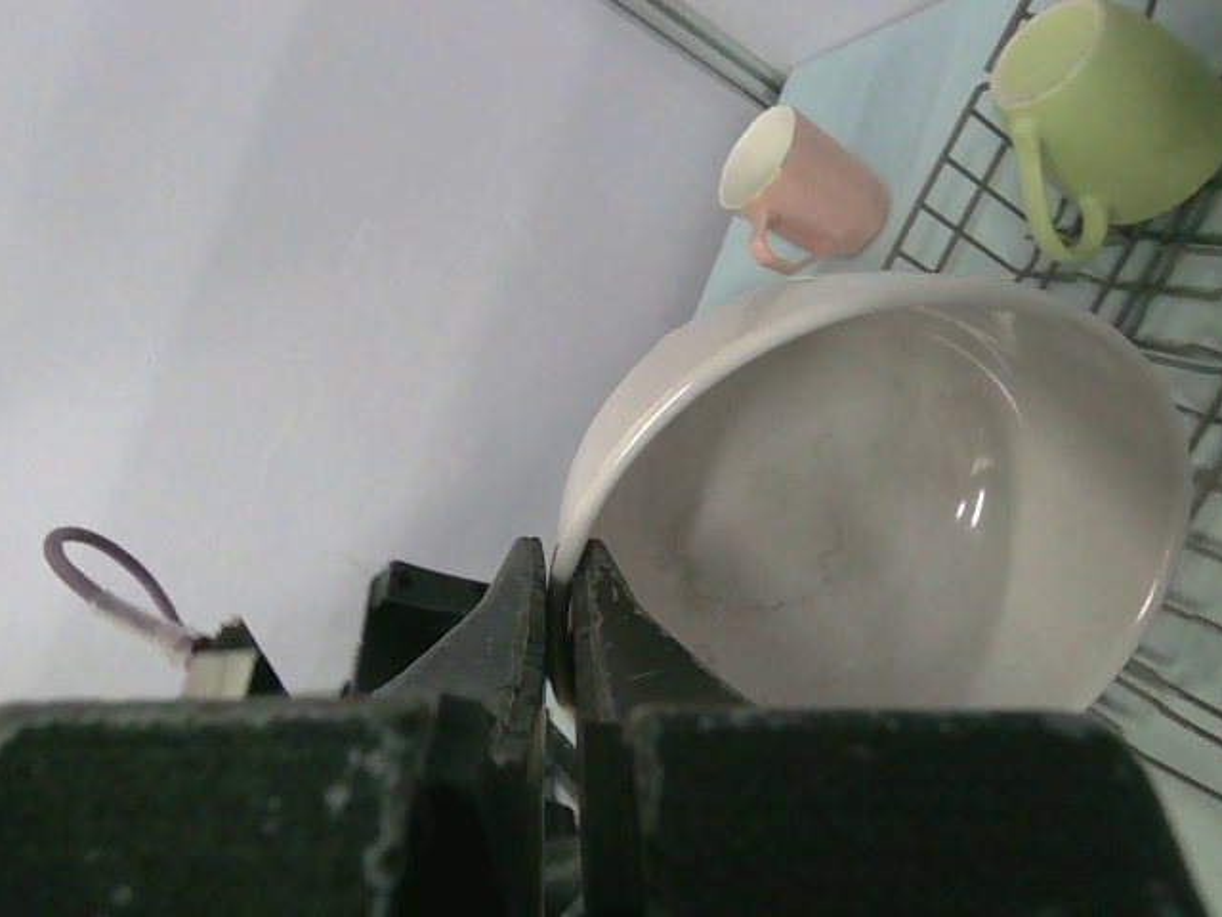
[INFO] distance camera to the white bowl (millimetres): 176
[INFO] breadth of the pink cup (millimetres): 126
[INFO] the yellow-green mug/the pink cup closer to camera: yellow-green mug
